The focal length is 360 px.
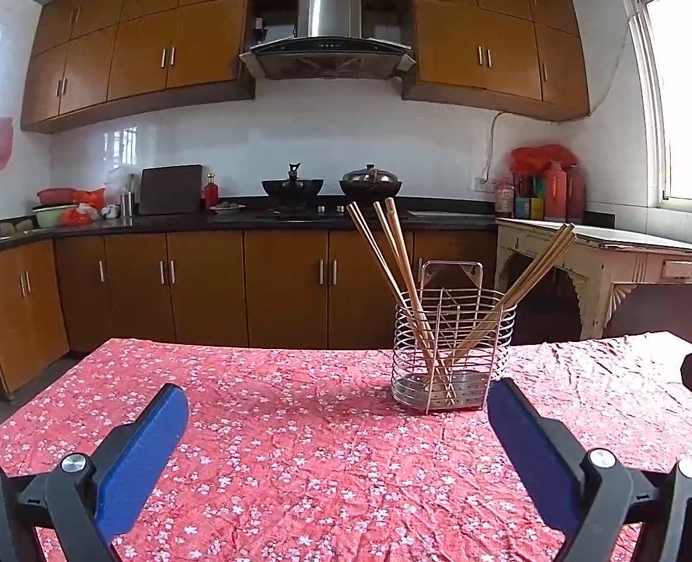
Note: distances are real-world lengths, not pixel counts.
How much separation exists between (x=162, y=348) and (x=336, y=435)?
0.346 m

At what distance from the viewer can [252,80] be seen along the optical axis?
1.771 meters

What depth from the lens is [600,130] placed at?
5.109 feet

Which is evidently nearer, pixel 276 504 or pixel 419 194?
pixel 276 504

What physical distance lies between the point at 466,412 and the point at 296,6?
80.61 inches

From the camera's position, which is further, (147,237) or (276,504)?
(147,237)

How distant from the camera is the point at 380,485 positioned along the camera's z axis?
0.927ft

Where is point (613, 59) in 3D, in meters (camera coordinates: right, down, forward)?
(1.468, -1.205, 1.286)

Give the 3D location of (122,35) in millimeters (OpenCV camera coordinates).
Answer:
(-1256, -1392, 1399)

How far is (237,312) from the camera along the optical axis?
1.587m

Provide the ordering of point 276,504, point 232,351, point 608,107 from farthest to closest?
1. point 608,107
2. point 232,351
3. point 276,504

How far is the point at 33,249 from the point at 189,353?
1544 mm

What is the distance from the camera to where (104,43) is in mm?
1398

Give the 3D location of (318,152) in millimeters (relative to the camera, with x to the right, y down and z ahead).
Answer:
(-155, -733, 1971)

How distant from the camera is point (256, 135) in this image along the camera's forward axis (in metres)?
1.934

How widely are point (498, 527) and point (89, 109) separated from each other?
93.48 inches

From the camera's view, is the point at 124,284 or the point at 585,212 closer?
the point at 124,284

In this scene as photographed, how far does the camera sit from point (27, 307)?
1.258 meters

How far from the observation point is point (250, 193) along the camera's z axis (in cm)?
200.2

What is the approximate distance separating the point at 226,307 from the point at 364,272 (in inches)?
25.18

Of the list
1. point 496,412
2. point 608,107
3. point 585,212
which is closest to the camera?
point 496,412

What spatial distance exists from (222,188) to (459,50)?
1529 millimetres

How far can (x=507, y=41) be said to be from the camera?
151.0 centimetres
